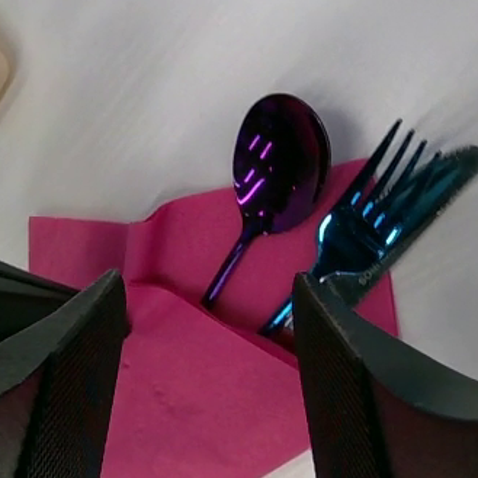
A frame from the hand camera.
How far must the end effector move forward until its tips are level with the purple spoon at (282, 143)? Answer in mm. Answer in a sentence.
Along the gripper's pointing direction, the purple spoon at (282, 143) lies ahead of the fingertips by 56 millimeters.

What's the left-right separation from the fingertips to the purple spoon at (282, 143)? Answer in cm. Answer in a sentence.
In the left-right direction, the purple spoon at (282, 143) is displaced from the claw by 2.4 centimeters right.

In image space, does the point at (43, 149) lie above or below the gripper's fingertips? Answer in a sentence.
In the photo, the point at (43, 149) is above the gripper's fingertips.

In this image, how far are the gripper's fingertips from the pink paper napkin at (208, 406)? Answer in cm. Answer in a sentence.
From the fingertips, the distance to the pink paper napkin at (208, 406) comes to 9.5 centimeters.

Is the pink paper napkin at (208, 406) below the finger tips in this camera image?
Yes.

